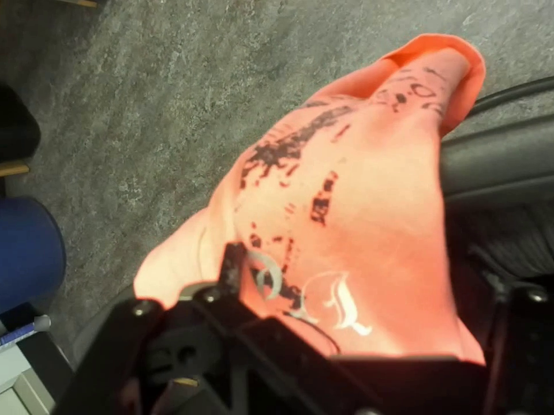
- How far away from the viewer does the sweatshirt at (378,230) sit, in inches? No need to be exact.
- 5 inches
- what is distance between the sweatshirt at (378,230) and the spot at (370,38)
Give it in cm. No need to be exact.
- 102 centimetres
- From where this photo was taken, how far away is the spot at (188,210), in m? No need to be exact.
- 1.46 metres
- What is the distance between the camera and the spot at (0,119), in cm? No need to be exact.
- 172 centimetres
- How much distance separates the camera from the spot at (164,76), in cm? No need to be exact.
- 141 centimetres
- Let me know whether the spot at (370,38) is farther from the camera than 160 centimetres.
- nope
